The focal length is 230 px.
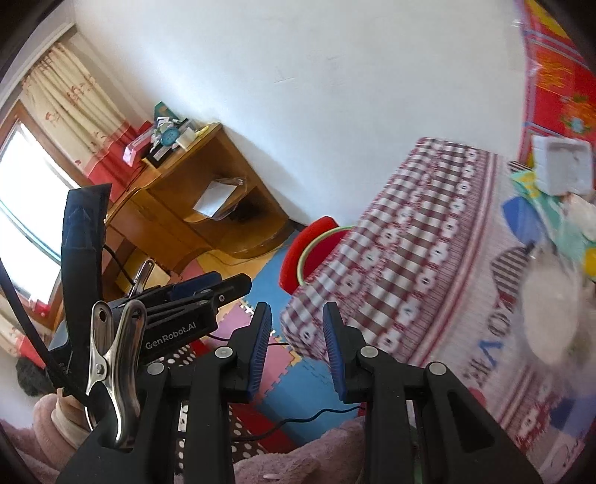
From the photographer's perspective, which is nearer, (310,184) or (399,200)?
(399,200)

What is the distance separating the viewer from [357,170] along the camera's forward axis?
0.577 m

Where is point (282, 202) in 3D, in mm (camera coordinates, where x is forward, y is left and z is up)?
(1176, 85, 247)

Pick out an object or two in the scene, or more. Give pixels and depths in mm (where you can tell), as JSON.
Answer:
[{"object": "thin black cable", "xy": [310, 419]}, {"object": "bin", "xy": [317, 250], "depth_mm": 701}, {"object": "pale plate", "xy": [551, 309]}, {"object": "white box", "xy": [563, 168]}]

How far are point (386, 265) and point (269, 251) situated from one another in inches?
47.84

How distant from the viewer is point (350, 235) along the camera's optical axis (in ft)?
0.990

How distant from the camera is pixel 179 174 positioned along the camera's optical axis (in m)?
1.136

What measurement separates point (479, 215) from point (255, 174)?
1.012 m

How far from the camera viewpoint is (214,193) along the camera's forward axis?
1.213m

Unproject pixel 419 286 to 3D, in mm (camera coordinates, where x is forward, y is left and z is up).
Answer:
(220, -129, -40)

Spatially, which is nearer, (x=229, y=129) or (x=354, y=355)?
(x=354, y=355)

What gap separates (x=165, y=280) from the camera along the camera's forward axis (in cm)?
178.9

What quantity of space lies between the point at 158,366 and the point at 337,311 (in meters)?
0.084

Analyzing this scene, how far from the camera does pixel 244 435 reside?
577mm

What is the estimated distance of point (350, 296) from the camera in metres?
0.252

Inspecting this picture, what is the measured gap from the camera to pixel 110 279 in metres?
1.627

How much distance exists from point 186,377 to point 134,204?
1.594 metres

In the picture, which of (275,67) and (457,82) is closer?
(457,82)
